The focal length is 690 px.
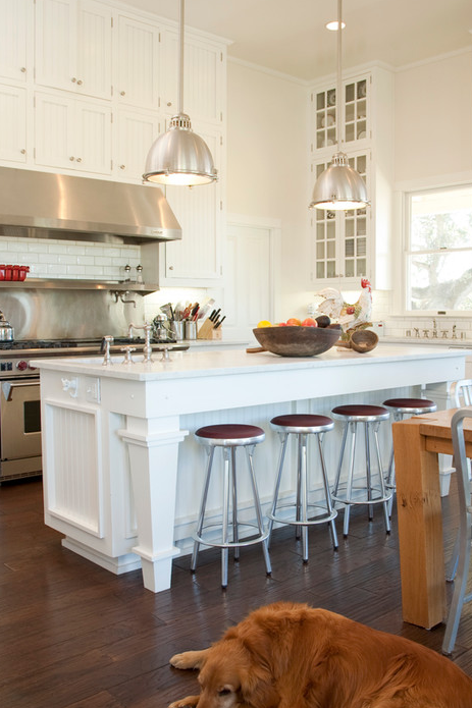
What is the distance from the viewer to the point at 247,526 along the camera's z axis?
3522mm

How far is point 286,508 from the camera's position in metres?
3.91

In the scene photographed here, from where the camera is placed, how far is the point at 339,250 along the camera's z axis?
298 inches

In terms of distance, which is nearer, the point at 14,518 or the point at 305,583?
the point at 305,583

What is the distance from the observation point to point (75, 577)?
3111 millimetres

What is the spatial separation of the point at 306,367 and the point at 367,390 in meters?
0.53

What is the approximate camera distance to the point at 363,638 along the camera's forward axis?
1.88 m

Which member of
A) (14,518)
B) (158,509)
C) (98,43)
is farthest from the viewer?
(98,43)

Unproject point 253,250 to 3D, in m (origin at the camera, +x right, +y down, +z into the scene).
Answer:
(0.19, -1.10, 7.47)

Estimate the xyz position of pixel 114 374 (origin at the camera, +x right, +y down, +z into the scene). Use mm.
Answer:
(-510, 89, 2953)

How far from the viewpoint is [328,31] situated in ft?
20.9

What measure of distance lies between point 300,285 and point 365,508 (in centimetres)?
410

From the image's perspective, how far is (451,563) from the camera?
3.04m

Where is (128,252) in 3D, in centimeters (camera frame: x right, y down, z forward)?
(-97, -92, 643)

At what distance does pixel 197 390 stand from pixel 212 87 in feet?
14.7

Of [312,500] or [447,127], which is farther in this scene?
[447,127]

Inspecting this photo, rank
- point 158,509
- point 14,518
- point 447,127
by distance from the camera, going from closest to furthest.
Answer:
point 158,509 < point 14,518 < point 447,127

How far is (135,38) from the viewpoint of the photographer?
6.07 m

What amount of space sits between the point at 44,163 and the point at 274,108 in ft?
9.99

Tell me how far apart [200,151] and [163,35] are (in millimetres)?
3004

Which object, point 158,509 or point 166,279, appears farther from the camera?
point 166,279

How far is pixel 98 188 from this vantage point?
5747 mm

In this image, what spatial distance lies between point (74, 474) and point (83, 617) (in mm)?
856
